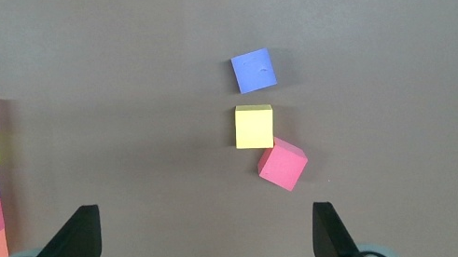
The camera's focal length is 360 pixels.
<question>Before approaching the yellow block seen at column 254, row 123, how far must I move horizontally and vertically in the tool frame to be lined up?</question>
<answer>Right 0.052 m, down 0.060 m.</answer>
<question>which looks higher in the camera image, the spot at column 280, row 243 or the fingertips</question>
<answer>The fingertips.</answer>
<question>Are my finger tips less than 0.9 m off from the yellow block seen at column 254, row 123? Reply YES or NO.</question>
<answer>YES.</answer>
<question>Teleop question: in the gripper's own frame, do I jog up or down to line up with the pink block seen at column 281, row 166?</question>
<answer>Down.</answer>
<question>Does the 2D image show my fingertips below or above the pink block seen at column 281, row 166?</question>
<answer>Below.</answer>
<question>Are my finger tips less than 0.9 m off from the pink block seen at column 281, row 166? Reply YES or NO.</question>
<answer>YES.</answer>
